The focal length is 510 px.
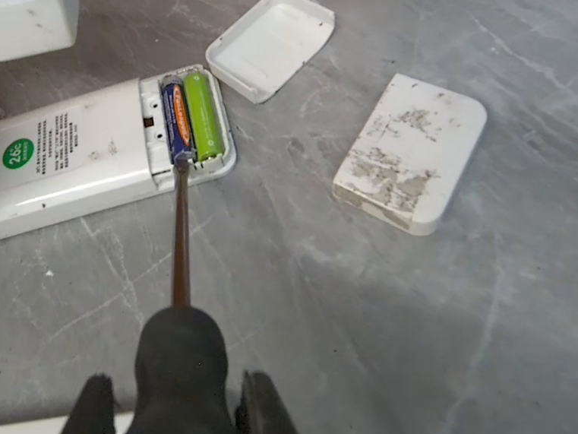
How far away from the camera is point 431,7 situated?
0.795 ft

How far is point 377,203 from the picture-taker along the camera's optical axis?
0.193 m

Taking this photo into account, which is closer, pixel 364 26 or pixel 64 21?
pixel 64 21

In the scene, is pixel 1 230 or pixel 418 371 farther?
pixel 1 230

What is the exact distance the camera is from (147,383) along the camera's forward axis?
0.280 feet

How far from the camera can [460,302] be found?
0.612ft

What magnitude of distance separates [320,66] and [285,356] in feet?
0.387

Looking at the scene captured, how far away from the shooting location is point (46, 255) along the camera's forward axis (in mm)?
203

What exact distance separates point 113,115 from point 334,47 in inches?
4.16

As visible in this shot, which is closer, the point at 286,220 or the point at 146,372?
the point at 146,372

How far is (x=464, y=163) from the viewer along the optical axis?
7.71 inches

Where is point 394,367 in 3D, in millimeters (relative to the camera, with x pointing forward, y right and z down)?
(180, 30, 41)

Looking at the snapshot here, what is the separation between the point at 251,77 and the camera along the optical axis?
0.229 metres

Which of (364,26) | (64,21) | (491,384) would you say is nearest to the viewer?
(64,21)

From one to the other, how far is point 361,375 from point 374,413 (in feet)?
0.033

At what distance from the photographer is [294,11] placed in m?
0.243

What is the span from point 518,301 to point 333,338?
0.057 meters

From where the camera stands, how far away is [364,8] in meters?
0.247

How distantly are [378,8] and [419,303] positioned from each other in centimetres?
13.1

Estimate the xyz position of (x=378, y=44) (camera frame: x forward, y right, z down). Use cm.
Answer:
(23.6, 4.0, -7.4)

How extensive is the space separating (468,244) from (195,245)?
0.311 ft

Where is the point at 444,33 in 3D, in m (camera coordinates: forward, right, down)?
(0.235, 0.067, -0.077)

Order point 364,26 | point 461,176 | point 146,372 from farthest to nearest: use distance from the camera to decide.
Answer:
point 364,26, point 461,176, point 146,372
